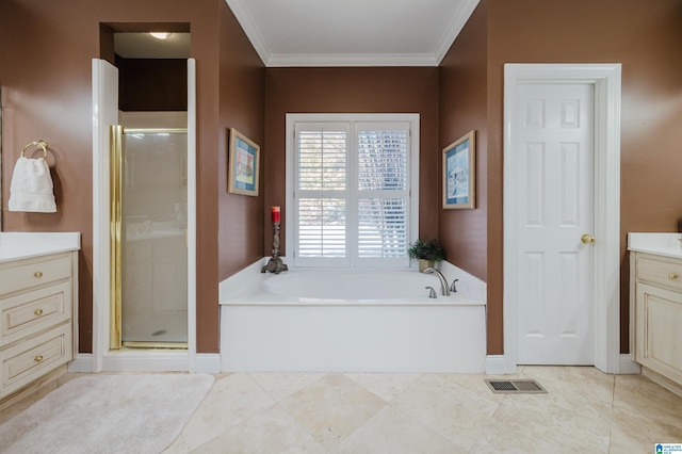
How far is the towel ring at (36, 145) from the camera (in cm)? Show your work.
Edge pixels: (20, 153), (47, 154)
Physical size ≈ 17.9 cm
Size in the image = √((47 − 20)² + (154 − 153)²) = 27 px
Focal length ≈ 320 px
Depth = focal length × physical size / size in the image = 320 × 17.9 / 27 = 212.1 cm
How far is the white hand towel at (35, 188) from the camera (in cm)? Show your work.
Edge pixels: (32, 158), (32, 212)
Physical size ≈ 34.4 cm
Size in the image = 212 − 158 = 54 px
Depth = focal length × physical size / size in the image = 320 × 34.4 / 54 = 203.9 cm
